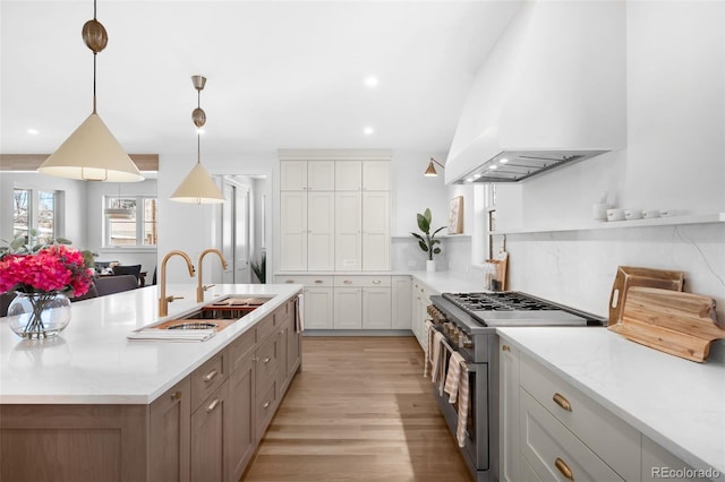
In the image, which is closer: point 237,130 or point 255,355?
point 255,355

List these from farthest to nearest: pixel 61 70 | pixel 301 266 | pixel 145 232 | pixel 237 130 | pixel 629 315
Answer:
pixel 145 232 → pixel 301 266 → pixel 237 130 → pixel 61 70 → pixel 629 315

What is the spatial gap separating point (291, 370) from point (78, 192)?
7767mm

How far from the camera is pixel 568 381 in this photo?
1.24m

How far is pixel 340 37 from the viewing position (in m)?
2.46

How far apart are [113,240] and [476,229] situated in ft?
26.7

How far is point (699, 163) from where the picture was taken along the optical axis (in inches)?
57.1

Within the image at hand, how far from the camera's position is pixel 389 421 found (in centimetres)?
273

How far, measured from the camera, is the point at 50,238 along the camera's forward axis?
7688 mm

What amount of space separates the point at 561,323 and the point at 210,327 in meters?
1.84

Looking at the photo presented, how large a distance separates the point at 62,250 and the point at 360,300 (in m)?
3.94

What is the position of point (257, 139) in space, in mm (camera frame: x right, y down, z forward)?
(-1363, -1319, 4926)

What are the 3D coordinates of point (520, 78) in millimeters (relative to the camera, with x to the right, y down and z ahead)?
(774, -796, 1854)

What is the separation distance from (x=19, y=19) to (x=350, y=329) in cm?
436

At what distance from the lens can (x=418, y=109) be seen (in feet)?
12.4

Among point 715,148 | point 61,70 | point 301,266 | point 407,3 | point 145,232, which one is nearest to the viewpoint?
point 715,148

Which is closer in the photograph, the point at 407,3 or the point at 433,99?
the point at 407,3

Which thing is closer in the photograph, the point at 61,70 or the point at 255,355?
the point at 255,355

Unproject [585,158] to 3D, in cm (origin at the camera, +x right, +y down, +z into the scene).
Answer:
(125, -46, 213)

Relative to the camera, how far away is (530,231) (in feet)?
8.34

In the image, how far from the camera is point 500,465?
1853 mm

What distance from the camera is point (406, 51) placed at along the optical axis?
8.62ft

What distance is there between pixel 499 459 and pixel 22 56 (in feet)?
13.4
